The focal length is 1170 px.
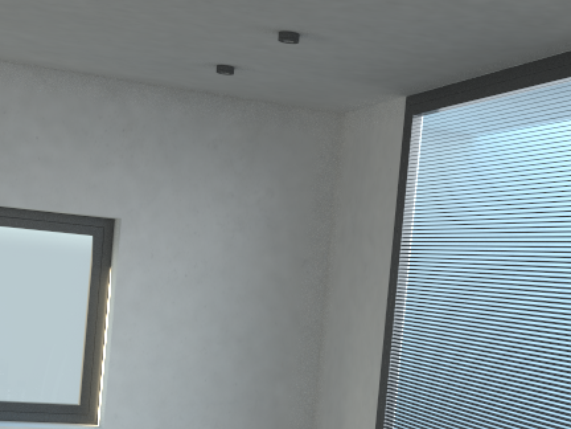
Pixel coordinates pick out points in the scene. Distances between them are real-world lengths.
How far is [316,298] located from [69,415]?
4.80ft

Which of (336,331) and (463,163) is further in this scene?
(336,331)

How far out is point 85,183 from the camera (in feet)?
20.1

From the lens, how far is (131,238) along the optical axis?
620cm

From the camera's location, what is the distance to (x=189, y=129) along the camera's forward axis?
631 cm

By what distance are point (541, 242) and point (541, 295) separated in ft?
0.68

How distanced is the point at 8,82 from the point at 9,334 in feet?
4.20

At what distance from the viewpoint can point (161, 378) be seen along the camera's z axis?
6227 mm

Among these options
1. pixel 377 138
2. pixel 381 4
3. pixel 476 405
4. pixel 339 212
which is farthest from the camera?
pixel 339 212

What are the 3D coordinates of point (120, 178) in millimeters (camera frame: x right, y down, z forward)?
(-840, -180, 6191)

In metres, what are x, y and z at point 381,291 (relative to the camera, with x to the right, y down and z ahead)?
(0.47, 0.38, 5.74)

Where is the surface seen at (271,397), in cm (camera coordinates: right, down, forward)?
(-8, 100, 641)

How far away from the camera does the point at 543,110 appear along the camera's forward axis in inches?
174

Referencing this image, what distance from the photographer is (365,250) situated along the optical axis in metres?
6.00

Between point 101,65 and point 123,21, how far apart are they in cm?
112

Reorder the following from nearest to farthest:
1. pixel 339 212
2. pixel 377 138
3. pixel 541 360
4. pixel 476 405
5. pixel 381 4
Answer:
pixel 381 4 → pixel 541 360 → pixel 476 405 → pixel 377 138 → pixel 339 212

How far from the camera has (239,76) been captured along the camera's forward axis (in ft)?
18.6

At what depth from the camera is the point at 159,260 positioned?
624cm

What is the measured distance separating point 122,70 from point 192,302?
1.26 meters

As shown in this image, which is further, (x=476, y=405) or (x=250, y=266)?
(x=250, y=266)

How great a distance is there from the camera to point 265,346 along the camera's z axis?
6404 mm

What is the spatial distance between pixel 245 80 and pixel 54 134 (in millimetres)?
1047

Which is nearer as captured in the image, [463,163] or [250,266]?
[463,163]
